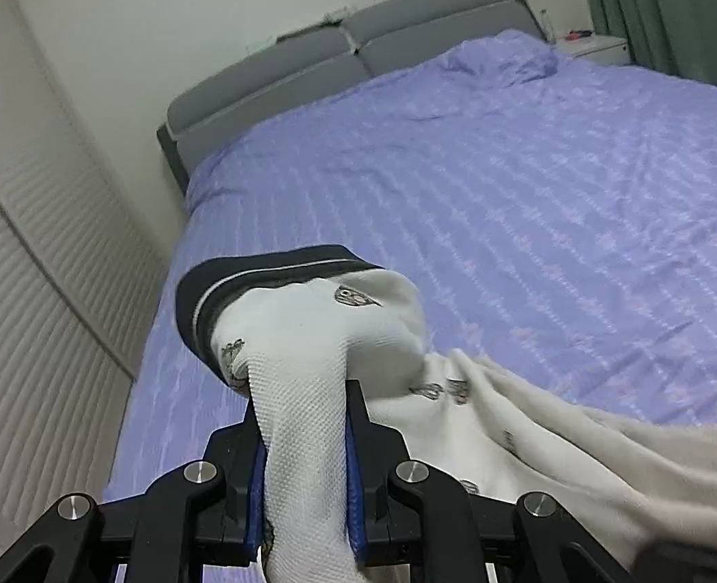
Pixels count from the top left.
Q: Please report the distance between the lens and the surface at <23, 337>. In mm, please. Answer in a sentence.
A: The camera depth at the surface at <23, 337> is 976 millimetres.
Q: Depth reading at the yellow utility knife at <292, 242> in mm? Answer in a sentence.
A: I can't see the yellow utility knife here.
Q: Give a pixel on the purple patterned cover, and its distance along the optical axis in mm.
A: <584, 232>, 579 millimetres
Q: Where in the image can you see the grey headboard?
A: <350, 55>
Q: how far away is the surface at <465, 324> from the camera in this shot
In mm, please. Answer in a sentence.
A: The surface at <465, 324> lies at roughly 540 millimetres from the camera.
